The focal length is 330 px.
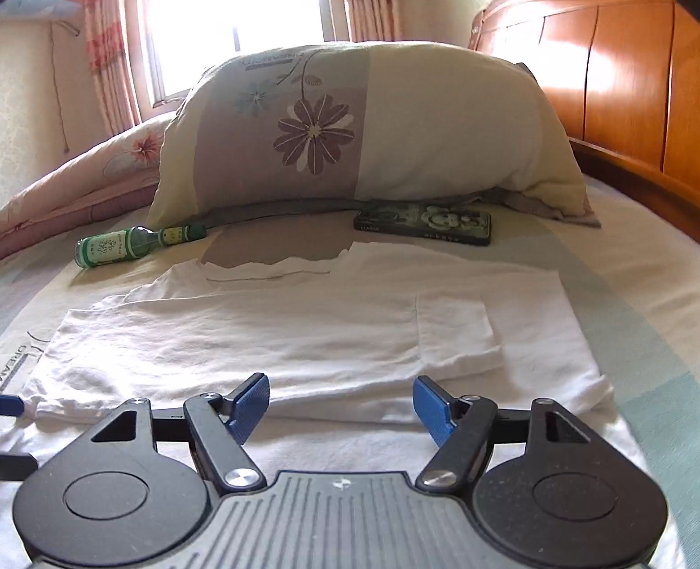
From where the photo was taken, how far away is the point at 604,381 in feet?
0.483

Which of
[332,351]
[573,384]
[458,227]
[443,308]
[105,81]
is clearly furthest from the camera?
[105,81]

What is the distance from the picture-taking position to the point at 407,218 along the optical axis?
389 millimetres

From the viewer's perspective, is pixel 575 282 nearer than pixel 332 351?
No

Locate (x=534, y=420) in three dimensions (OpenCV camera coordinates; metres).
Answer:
(0.050, 0.036, 0.075)

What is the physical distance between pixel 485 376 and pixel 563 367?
5.4 centimetres

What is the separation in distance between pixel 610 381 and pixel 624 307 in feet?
0.329

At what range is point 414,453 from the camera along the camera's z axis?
147 millimetres

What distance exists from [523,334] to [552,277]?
9.1cm

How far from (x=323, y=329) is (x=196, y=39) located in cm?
268.3

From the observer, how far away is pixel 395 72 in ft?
1.305

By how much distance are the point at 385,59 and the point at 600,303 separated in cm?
41.7

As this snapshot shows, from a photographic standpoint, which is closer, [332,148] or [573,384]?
[573,384]

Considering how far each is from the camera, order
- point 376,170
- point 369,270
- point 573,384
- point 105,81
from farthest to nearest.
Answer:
point 105,81 > point 376,170 > point 369,270 > point 573,384

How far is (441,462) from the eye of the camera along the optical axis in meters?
0.062

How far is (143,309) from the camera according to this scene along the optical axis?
11.06 inches

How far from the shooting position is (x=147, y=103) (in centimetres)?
191.7

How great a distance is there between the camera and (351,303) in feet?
0.859

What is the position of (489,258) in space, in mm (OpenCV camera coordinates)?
(140, -27, 319)

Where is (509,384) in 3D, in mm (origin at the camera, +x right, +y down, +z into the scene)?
(93, 57, 174)

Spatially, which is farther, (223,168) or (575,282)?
(223,168)

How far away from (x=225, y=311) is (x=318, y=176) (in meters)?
0.232

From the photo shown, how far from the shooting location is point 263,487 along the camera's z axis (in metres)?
0.055
